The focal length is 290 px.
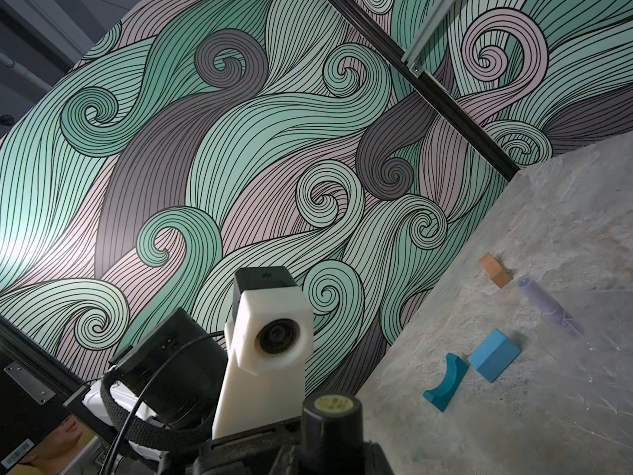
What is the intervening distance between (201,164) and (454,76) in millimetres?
608

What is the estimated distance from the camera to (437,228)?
725 mm

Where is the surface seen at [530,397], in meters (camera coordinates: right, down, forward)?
(0.224, 0.156, 0.297)

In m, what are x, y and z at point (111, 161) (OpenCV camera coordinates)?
(-0.428, -0.149, 0.628)

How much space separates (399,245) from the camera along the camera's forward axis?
71.7 centimetres

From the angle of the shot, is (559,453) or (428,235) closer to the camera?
(559,453)

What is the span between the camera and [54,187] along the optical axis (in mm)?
614

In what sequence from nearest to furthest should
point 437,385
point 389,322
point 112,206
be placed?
1. point 437,385
2. point 112,206
3. point 389,322

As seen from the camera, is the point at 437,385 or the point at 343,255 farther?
the point at 343,255

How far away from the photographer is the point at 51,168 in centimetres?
61.3

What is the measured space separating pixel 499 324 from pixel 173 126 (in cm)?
70.0

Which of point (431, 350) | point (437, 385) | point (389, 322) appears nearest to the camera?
point (437, 385)

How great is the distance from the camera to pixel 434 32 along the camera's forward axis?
24.87 inches

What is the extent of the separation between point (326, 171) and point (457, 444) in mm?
534

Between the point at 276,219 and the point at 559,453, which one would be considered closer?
the point at 559,453

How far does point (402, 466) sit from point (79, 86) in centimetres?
86.3

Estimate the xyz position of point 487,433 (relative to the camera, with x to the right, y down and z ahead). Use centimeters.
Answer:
(18.6, 19.8, 30.9)

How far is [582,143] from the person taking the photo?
0.528 meters

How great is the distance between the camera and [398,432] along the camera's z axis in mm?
416

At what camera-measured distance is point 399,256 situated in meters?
0.717

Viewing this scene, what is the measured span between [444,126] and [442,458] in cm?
66.0

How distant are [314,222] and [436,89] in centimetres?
43.3

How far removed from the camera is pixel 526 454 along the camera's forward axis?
0.877 feet
